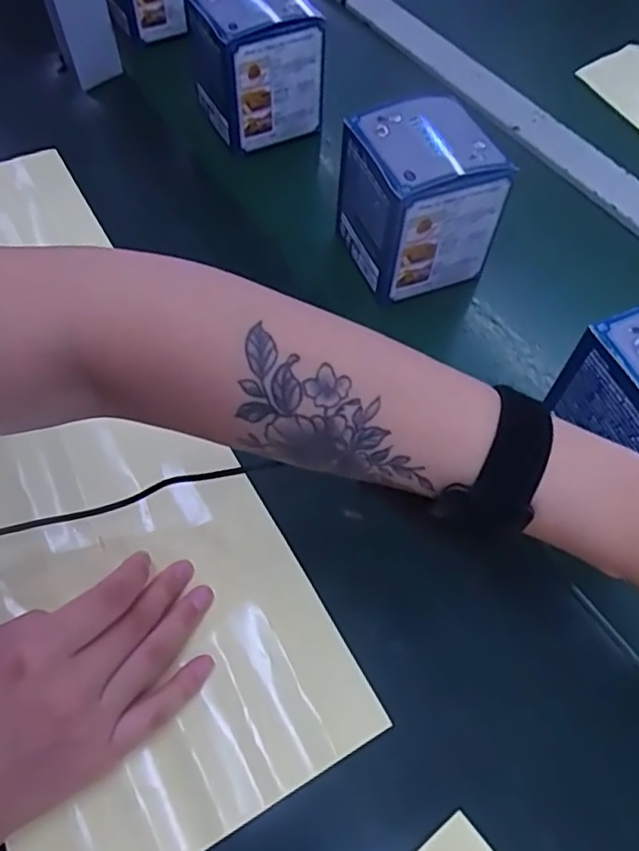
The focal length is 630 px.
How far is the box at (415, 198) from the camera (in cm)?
42.5
